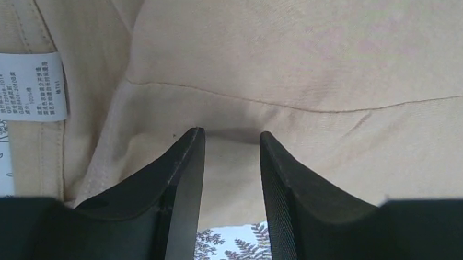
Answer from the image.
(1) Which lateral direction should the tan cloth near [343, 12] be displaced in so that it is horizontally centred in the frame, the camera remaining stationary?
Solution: left
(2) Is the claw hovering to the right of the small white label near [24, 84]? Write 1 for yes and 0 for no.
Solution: 1
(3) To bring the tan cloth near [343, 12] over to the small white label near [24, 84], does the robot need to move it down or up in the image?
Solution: down
